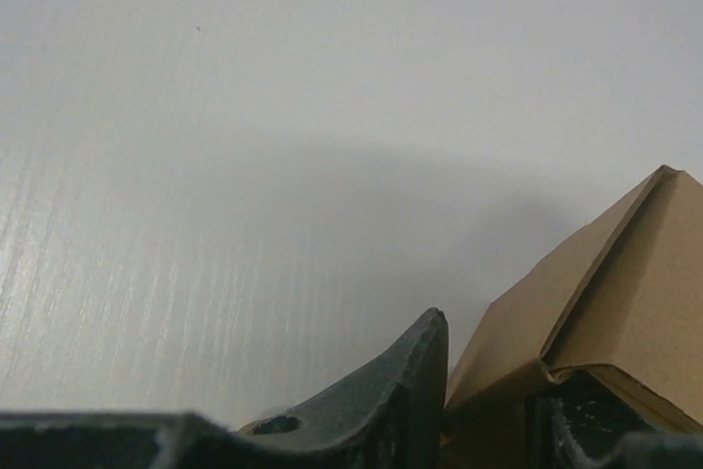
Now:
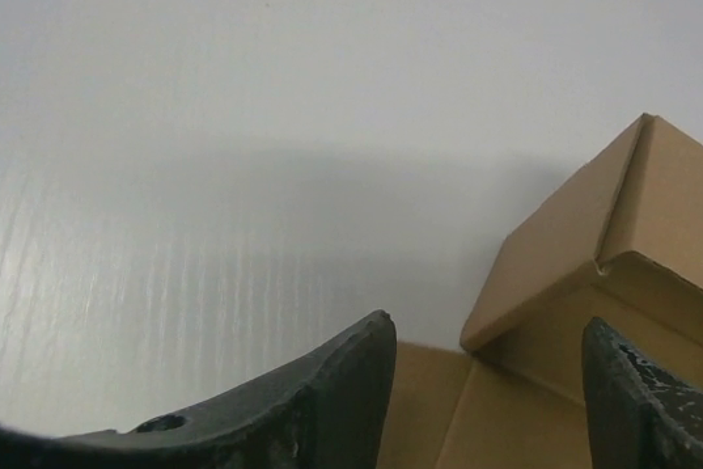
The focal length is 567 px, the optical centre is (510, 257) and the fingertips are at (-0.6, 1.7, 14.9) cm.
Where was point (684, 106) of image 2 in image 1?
[701, 140]
